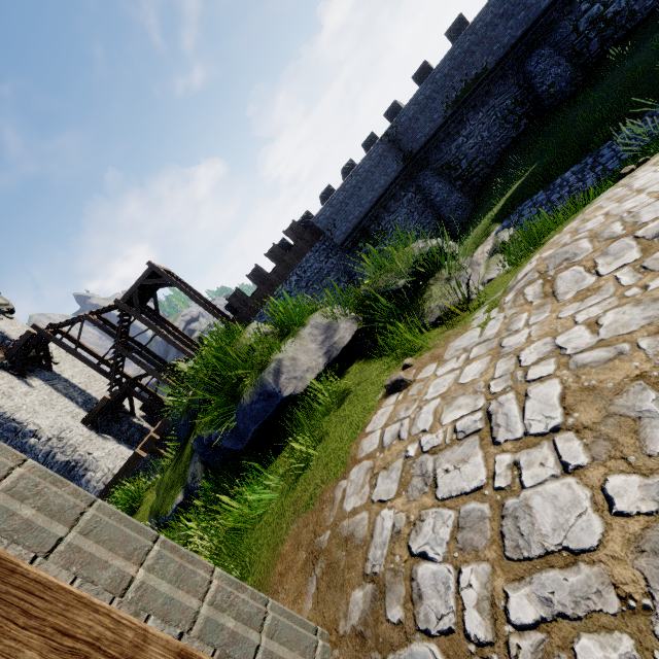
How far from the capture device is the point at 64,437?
1766cm

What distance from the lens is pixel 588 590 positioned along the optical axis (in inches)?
45.1

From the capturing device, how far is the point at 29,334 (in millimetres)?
19516

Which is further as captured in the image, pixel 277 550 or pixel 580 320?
pixel 277 550

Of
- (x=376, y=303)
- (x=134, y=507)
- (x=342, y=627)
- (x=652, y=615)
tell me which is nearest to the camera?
(x=652, y=615)

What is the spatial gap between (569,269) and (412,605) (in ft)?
9.37

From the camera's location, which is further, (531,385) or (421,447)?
(421,447)

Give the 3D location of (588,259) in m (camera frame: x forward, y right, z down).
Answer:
(2.79, 2.19, -0.59)

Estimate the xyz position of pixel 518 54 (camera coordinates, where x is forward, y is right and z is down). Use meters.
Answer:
(18.86, 10.81, -15.77)

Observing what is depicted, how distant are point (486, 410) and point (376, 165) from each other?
24.3 m

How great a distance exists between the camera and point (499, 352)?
104 inches

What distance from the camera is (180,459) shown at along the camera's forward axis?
6.61 m

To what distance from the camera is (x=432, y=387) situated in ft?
9.75

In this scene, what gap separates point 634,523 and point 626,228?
8.47 ft

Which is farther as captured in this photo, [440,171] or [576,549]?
[440,171]

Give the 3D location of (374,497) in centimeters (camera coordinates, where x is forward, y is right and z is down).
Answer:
(238, 32, 121)

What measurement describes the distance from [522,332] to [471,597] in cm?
195

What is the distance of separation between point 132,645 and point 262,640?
2.24ft

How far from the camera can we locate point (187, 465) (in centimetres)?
577

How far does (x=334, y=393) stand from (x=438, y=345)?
162 cm

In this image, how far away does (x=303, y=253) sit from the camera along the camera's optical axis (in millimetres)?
22938

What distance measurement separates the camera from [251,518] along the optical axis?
3.81m

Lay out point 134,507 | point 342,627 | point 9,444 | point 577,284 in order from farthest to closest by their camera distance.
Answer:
point 9,444 → point 134,507 → point 577,284 → point 342,627
